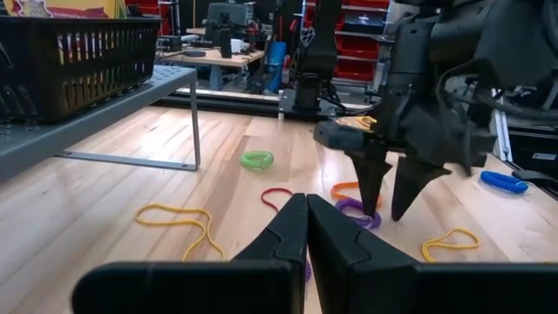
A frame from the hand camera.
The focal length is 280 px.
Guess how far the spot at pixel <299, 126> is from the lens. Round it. 59 centimeters
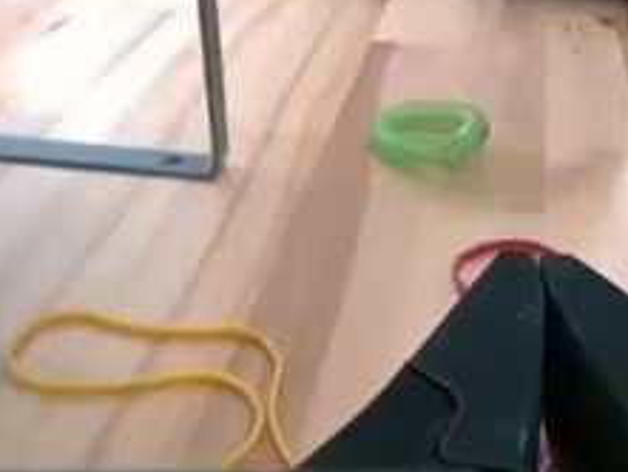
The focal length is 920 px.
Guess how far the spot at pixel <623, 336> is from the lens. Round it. 8 centimeters
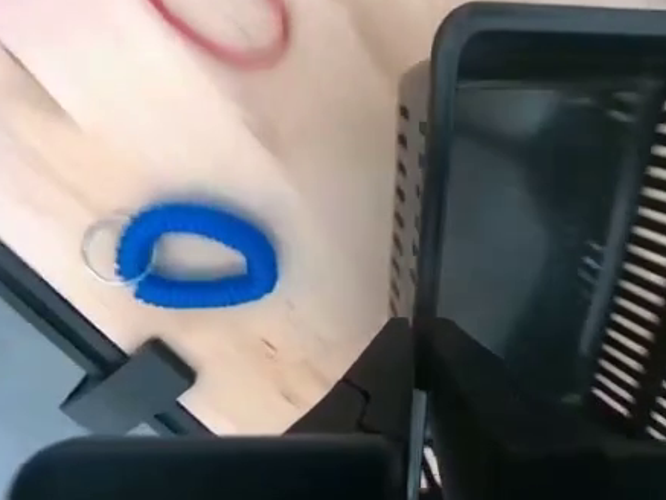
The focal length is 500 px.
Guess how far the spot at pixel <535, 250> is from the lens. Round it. 17 centimeters
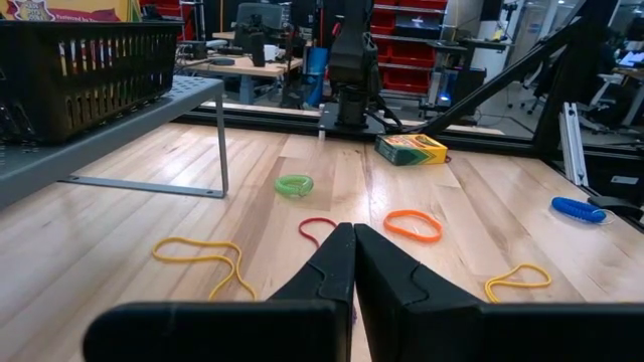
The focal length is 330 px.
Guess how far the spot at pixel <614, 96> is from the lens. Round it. 338 centimeters
